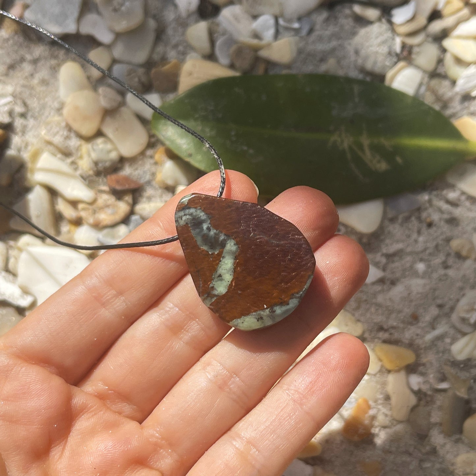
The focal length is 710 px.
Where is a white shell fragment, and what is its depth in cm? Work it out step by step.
Pixel: (48, 269)
Edge pixels: (18, 280), (85, 256)
Apparent size = sqrt((85 - 18)**2 + (280 - 256)**2) = 71 px
Actual size ~ 2.5 cm
Depth = focal length * actual size / apparent size = 710 * 2.5 / 71 = 25.0 cm
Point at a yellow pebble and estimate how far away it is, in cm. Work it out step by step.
Pixel: (358, 421)
Edge pixels: (352, 440), (366, 399)
Apparent size = sqrt((366 - 352)**2 + (440 - 399)**2) = 43 px
Actual size ~ 1.5 cm
Depth = focal length * actual size / apparent size = 710 * 1.5 / 43 = 24.8 cm
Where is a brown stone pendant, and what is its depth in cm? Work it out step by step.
Pixel: (243, 260)
Edge pixels: (180, 201), (295, 307)
Apparent size = sqrt((295 - 180)**2 + (307 - 201)**2) = 156 px
Actual size ~ 4.5 cm
Depth = focal length * actual size / apparent size = 710 * 4.5 / 156 = 20.5 cm
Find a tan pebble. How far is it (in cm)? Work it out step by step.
Pixel: (201, 73)
Edge pixels: (179, 78), (238, 72)
Apparent size = sqrt((238 - 179)**2 + (78 - 72)**2) = 59 px
Actual size ~ 2.1 cm
Depth = focal length * actual size / apparent size = 710 * 2.1 / 59 = 25.3 cm
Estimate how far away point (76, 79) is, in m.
0.255
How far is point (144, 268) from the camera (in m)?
0.215
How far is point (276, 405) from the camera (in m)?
0.205
